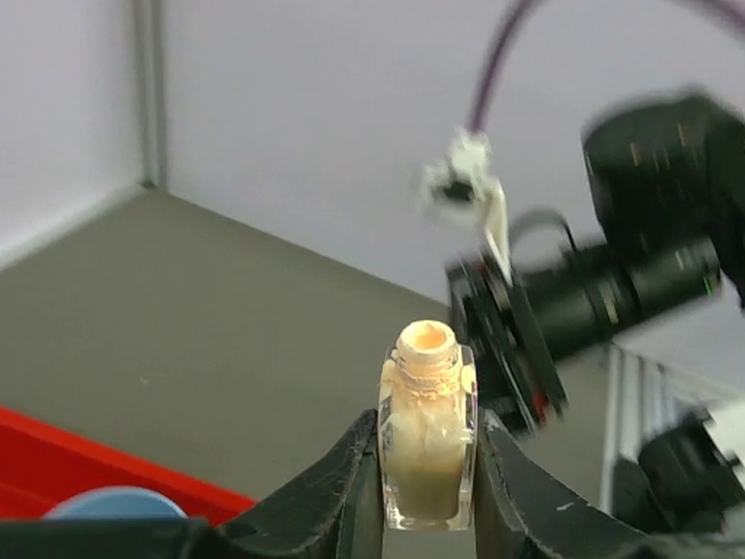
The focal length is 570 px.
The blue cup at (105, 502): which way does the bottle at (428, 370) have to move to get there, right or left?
left
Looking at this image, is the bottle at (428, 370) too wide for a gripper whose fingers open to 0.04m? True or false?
false
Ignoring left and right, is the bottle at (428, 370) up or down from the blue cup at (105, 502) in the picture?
up
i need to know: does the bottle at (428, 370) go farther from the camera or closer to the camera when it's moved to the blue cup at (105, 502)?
farther
